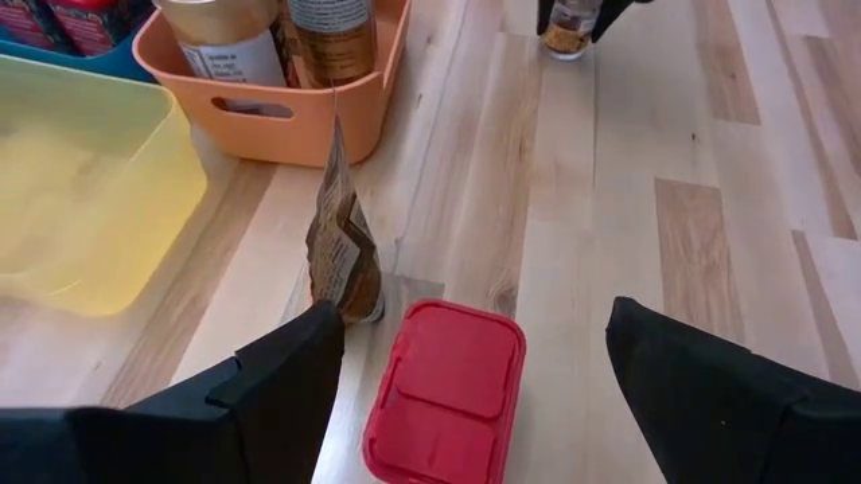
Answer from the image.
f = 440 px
To place the dark brown packet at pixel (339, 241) at the orange tray at pixel (283, 140), would a person move it down or up in the picture?
(A) down (B) up
B
Which direction on screen, down or up, brings the red lid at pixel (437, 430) to the dark brown packet?
(A) up (B) down
A
Would a person carrying the red lid over to the orange tray at pixel (283, 140) have to move it toward the right or the left side of the photo?
(A) left (B) right
A
i need to know: does the red lid go farther from the camera or closer to the camera when it's moved to the orange tray at pixel (283, 140)?
(A) closer (B) farther
B
Toward which side of the picture must the dark brown packet be pushed to come into line with the gripper?
(A) left (B) right
B
